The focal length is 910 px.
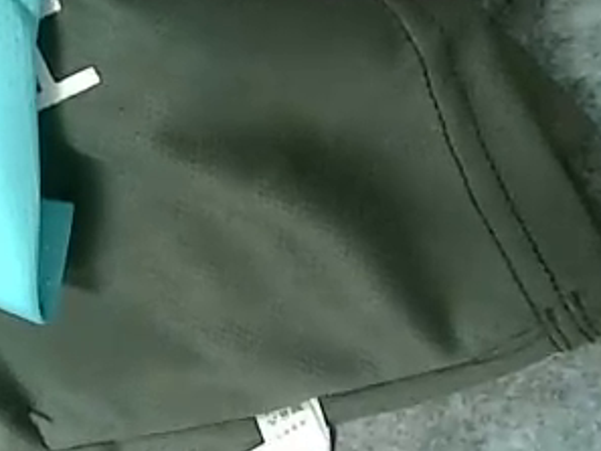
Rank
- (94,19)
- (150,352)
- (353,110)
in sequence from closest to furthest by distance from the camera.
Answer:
1. (94,19)
2. (353,110)
3. (150,352)

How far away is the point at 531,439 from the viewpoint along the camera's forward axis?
8.24 inches

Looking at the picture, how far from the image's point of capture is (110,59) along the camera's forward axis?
162mm

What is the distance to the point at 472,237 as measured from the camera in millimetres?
194

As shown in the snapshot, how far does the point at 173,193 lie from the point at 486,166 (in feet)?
0.212

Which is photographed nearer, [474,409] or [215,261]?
[215,261]

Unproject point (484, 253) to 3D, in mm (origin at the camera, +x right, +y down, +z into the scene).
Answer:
(38, 6, 194)

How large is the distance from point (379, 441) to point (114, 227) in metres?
0.087

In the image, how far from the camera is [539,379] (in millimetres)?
210

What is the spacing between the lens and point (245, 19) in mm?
165

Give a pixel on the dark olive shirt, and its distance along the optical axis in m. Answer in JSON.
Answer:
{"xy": [276, 227], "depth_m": 0.181}

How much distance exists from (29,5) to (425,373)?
0.110m

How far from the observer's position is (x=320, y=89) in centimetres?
17.6

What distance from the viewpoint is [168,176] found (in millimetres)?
175

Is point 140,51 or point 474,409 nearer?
point 140,51

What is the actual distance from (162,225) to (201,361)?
3.6 centimetres

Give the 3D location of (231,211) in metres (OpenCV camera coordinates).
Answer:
(-0.014, -0.003, 0.180)

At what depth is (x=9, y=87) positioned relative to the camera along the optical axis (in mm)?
159
